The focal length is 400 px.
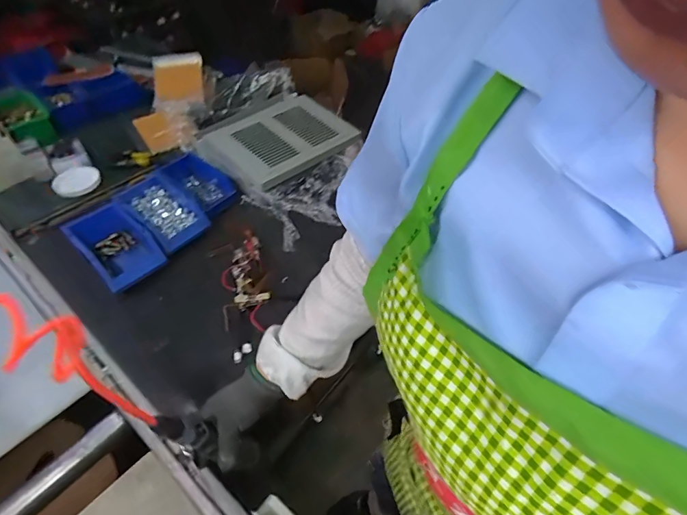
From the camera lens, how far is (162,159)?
3.406 ft

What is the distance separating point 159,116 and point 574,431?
4.003 feet

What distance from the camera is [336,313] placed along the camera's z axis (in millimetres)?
470

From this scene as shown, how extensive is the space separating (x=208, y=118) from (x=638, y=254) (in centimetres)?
113.2

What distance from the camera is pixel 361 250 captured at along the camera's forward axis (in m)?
0.429

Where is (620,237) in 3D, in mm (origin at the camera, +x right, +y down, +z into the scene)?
(103, -7, 149)

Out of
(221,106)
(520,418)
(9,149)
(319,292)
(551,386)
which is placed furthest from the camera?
(221,106)

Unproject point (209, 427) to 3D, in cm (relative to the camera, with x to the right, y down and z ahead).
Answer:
(-17.1, 21.8, 51.2)

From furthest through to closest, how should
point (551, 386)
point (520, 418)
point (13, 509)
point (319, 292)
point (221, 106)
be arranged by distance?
point (221, 106) → point (13, 509) → point (319, 292) → point (520, 418) → point (551, 386)

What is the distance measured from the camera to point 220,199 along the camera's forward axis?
3.087 ft

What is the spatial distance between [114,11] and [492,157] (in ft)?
9.348

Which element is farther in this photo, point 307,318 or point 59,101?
point 59,101

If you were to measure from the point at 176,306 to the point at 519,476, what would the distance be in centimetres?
68.7

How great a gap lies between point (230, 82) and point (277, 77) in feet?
0.449

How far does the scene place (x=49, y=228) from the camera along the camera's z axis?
88.5 centimetres

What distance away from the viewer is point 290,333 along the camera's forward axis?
49.9 cm

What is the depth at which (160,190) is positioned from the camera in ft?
2.992

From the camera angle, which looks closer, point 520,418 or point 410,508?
point 520,418

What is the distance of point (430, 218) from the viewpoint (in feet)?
0.783

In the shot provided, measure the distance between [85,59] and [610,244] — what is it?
1.600 m

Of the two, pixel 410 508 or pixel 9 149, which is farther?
pixel 9 149

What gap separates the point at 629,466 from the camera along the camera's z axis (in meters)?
0.154

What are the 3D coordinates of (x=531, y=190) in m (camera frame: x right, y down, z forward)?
(0.085, -0.030, 0.181)
